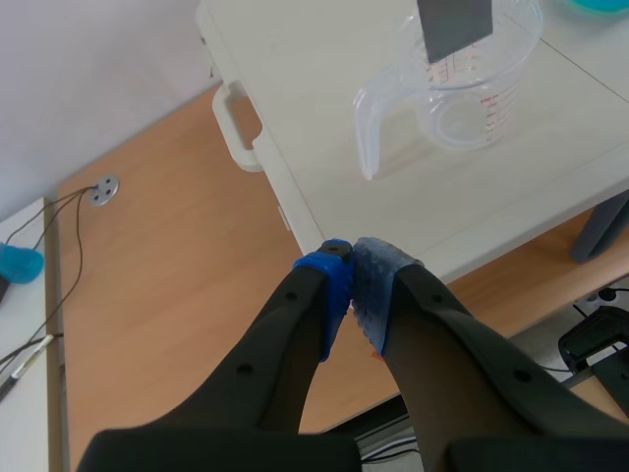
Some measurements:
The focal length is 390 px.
depth of pixel <236, 320>:
0.568 m
depth of pixel <604, 35>:
0.316 m
depth of pixel <48, 330>:
0.661 m
depth of pixel <428, 209>:
0.306 m
depth of pixel <266, 204>:
0.637 m
depth of pixel <395, 206>:
0.315 m
pixel <596, 245> distance from viewpoint:
0.412 m
distance pixel <48, 330> to pixel <428, 209>:
0.681 m
